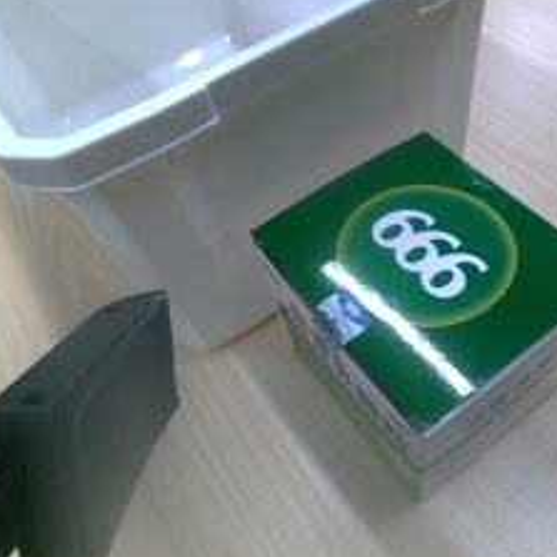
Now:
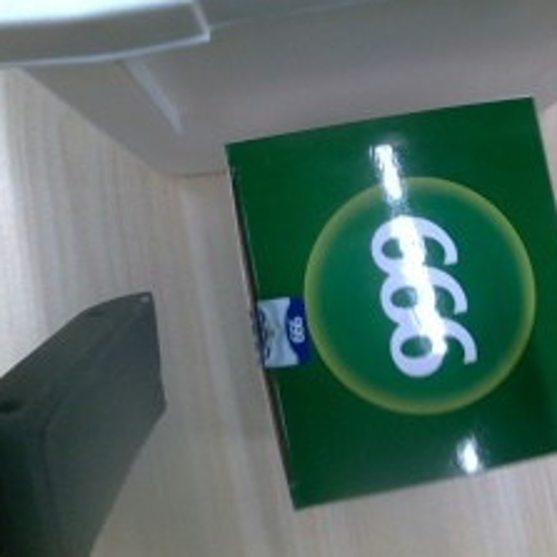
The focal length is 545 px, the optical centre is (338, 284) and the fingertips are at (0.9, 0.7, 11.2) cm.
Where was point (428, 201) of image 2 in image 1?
[399, 200]
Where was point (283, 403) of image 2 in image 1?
[367, 359]
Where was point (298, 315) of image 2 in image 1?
[348, 299]
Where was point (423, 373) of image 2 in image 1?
[457, 291]
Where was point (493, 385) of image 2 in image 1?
[509, 282]
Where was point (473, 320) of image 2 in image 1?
[470, 247]
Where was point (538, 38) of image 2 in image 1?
[410, 96]
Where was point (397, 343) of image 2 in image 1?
[427, 282]
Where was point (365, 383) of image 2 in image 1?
[418, 316]
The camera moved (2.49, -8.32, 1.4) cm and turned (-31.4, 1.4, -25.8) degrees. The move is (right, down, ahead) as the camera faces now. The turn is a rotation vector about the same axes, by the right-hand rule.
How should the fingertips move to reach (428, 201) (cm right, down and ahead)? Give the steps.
Same point in image 1: (399, 200)
Lens distortion: small
With the camera's turn undone = (399, 200) rotated by (31.4, -1.4, 25.8) degrees = (517, -114)
Disparity in y = -114 - 201 = -315 px
Pixels from centre = -114 - 284 = -398 px
Depth = (focal length · move down - pixels from centre · move ahead) / disparity = (545 · (-8.32) - (-398) · 1.4) / (-315) = (-4534.4 - (-557.2)) / (-315) = -3977.2 / (-315) = 12.6 cm
Right of the camera = (x - centre x) · depth / focal length = (428 - 338) · 12.6 / 545 = 2.1 cm
Down from the camera = (y - centre y) · depth / focal length = (201 - 284) · 12.6 / 545 = -1.9 cm
Offset = (right, down, depth) - fingertips = (2.1, -1.9, 12.6) - (0.9, 0.7, 11.2) = (1.2, -2.6, 1.4) cm
Between the fingers? no
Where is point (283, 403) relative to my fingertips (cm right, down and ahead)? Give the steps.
Same point in image 1: (367, 359)
Lens distortion: small
With the camera's turn undone = (367, 359) rotated by (31.4, -1.4, 25.8) degrees = (388, 60)
Disparity in y = 60 - 403 = -343 px
Pixels from centre = 60 - 284 = -224 px
Depth = (focal length · move down - pixels from centre · move ahead) / disparity = (545 · (-8.32) - (-224) · 1.4) / (-343) = (-4534.4 - (-313.6)) / (-343) = -4220.8 / (-343) = 12.3 cm
Right of the camera = (x - centre x) · depth / focal length = (283 - 338) · 12.3 / 545 = -1.2 cm
Down from the camera = (y - centre y) · depth / focal length = (403 - 284) · 12.3 / 545 = 2.7 cm
Offset = (right, down, depth) - fingertips = (-1.2, 2.7, 12.3) - (0.9, 0.7, 11.2) = (-2.1, 2.0, 1.1) cm
Between the fingers? no
